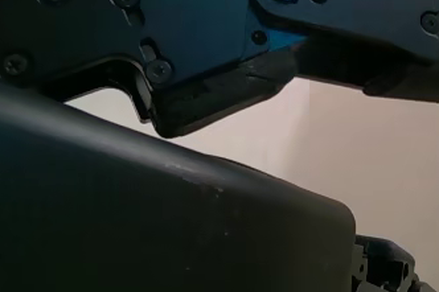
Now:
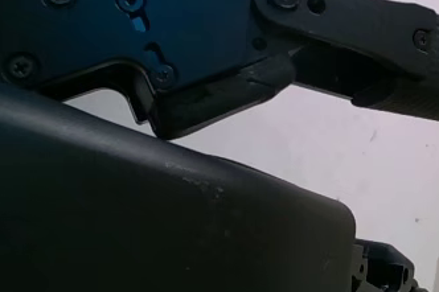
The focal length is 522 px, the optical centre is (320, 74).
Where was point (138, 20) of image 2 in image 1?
on the gripper
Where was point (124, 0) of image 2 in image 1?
on the gripper
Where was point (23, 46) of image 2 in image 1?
on the gripper
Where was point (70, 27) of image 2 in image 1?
on the gripper
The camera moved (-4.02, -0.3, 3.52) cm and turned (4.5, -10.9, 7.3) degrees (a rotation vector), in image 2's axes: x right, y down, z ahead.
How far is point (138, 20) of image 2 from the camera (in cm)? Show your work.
In image 1: it moves with the camera, so can't triangulate
Estimated depth ≈ 7.5 cm
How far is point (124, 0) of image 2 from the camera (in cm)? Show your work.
In image 1: it moves with the camera, so can't triangulate
Estimated depth ≈ 7.5 cm
